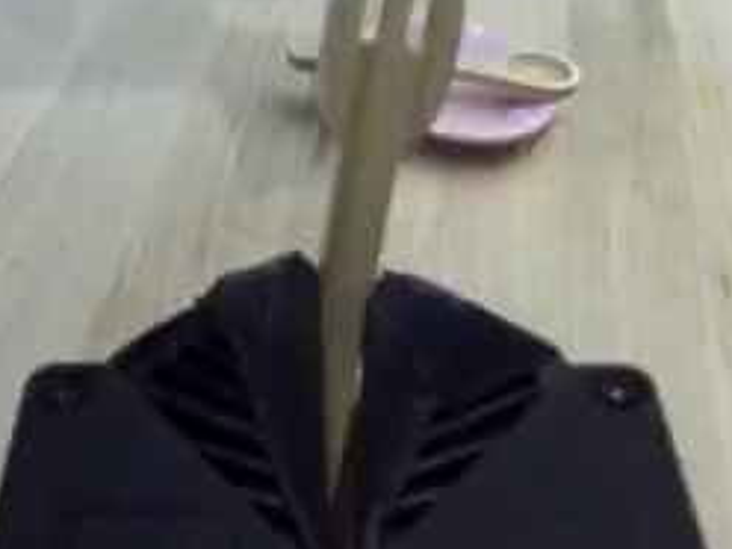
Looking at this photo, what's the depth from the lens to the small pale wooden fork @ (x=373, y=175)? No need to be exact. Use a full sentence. From the lens, the small pale wooden fork @ (x=373, y=175) is about 7in away.
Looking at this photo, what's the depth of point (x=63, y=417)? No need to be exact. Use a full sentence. From the lens, point (x=63, y=417) is about 5in away.
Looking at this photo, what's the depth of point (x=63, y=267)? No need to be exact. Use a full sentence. From the lens, point (x=63, y=267) is about 12in away.
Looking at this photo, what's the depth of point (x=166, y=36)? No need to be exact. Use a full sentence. From the lens, point (x=166, y=36) is about 16in away.
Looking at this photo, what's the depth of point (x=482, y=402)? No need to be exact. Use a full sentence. From the lens, point (x=482, y=402) is about 6in away.
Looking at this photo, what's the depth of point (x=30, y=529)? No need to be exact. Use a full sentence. From the lens, point (x=30, y=529) is about 5in away.
